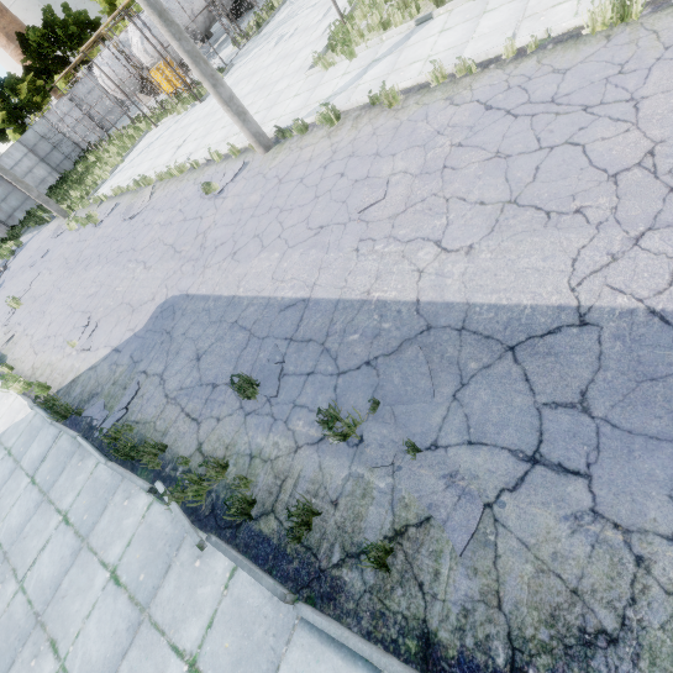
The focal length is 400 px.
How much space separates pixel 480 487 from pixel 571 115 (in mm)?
5061

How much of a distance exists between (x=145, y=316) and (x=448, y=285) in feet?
24.0

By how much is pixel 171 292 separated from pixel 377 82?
7.05 m

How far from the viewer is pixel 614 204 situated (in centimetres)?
415

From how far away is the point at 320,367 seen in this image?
17.5ft

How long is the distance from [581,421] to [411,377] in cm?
166

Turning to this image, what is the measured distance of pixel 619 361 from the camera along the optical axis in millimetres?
3380

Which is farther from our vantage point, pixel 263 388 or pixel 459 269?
pixel 263 388

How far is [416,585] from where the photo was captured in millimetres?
3409

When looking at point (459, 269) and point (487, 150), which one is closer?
point (459, 269)

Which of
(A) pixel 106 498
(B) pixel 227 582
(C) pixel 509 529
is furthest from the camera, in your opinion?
(A) pixel 106 498

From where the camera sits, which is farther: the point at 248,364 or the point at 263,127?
the point at 263,127

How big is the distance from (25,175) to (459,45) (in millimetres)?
35692

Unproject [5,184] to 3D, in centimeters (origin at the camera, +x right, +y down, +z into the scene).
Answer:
(-2489, -1154, 2999)

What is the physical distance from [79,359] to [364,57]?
36.1 ft

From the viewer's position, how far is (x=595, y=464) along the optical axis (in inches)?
123

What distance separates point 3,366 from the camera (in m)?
12.6

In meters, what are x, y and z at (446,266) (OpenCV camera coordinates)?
(1.43, -0.92, 5.02)

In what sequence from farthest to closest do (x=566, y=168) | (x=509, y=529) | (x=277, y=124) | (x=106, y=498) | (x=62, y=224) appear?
(x=62, y=224)
(x=277, y=124)
(x=106, y=498)
(x=566, y=168)
(x=509, y=529)

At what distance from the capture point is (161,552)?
520 cm

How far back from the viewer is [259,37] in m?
20.6

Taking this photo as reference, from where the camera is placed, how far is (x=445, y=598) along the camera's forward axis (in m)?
3.25

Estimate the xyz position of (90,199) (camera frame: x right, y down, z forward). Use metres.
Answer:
(-12.13, -6.84, 19.61)
